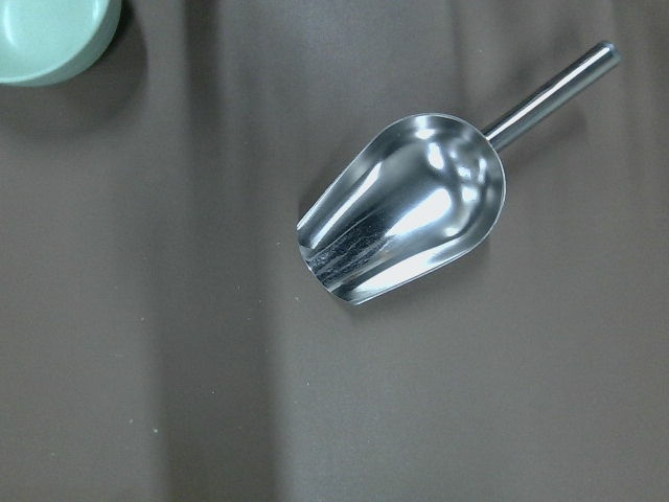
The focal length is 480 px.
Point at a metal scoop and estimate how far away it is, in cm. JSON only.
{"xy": [416, 201], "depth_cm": 33.2}
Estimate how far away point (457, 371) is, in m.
0.354
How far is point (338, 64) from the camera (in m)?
0.354
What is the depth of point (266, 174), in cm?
35.5
